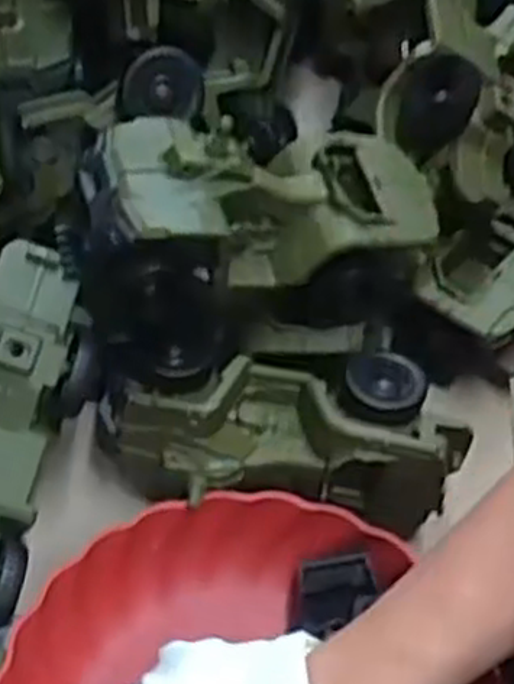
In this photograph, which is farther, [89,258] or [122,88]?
[122,88]

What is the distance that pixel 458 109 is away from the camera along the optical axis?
1.888 ft

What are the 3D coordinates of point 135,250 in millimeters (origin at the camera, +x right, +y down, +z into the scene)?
(-56, -41, 473)

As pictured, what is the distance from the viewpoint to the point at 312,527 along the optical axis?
521mm

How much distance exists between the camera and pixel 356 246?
0.518 m

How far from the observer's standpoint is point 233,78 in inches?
22.32

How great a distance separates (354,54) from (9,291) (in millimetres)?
348

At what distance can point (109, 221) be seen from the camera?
47.8 cm

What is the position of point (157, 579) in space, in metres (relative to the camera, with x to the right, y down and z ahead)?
(-0.052, 0.123, 0.510)

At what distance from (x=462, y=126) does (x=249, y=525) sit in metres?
0.244

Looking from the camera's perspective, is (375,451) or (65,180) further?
(65,180)

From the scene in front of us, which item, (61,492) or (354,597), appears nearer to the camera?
(354,597)

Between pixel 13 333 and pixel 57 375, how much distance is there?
1.20 inches

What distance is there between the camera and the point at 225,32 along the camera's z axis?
2.031 feet

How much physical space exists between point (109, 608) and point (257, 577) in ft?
0.260

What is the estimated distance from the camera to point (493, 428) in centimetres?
61.8

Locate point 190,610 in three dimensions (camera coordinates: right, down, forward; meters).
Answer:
(-0.035, 0.141, 0.514)

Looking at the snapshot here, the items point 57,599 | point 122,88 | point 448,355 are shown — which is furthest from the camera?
point 448,355

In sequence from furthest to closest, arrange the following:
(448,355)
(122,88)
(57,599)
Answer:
(448,355)
(122,88)
(57,599)

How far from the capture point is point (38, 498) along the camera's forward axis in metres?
0.563

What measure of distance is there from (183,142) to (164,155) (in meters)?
0.011

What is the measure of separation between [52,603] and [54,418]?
3.67 inches

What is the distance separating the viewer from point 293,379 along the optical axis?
1.788 ft
